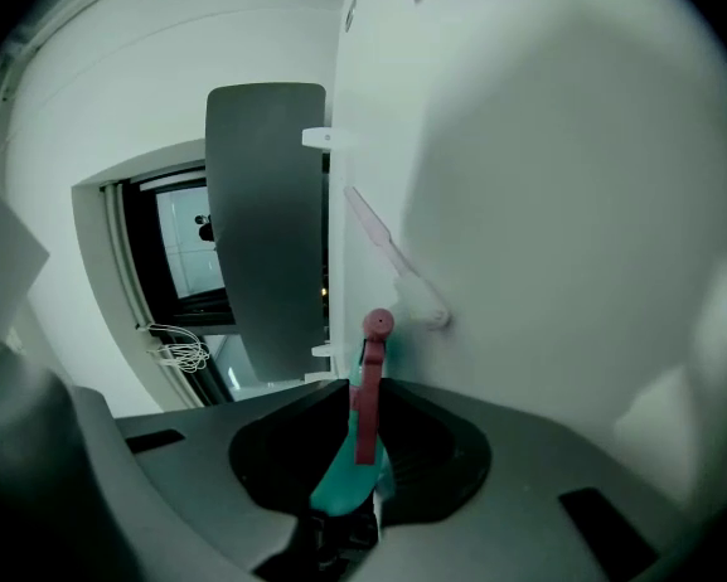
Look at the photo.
- depth reading for the spot at pixel (326, 234): 0.440 metres
- depth of the spot at pixel (280, 342): 0.504 metres
- estimated 3D distance, the spot at pixel (348, 219) to the spot at pixel (206, 149): 0.332 metres
- more distant of the spot at pixel (214, 266) / the spot at pixel (206, 149): the spot at pixel (214, 266)
- depth of the spot at pixel (348, 219): 0.232 metres
- distance from camera to the spot at pixel (262, 137): 0.277 metres
- the spot at pixel (229, 140) observed depth: 0.258 metres
